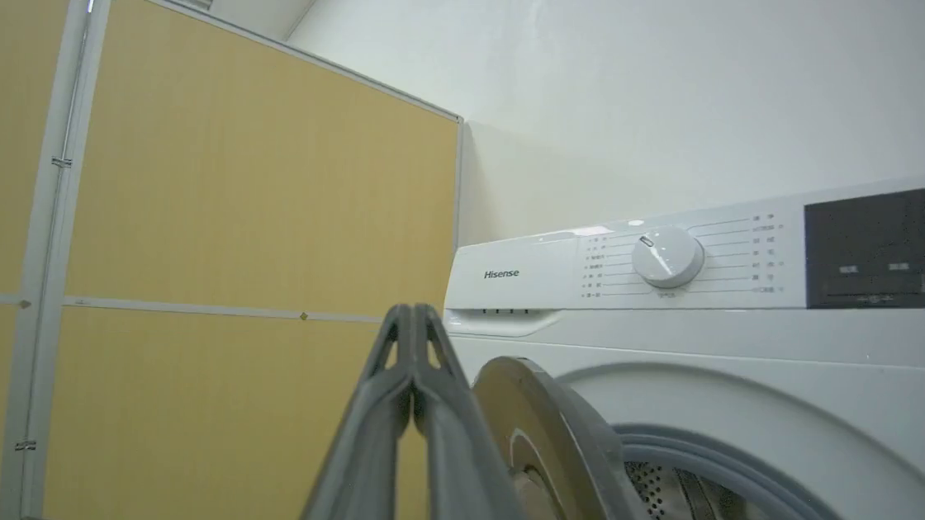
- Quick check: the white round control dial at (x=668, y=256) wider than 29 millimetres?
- yep
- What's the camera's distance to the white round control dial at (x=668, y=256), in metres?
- ~0.353 metres
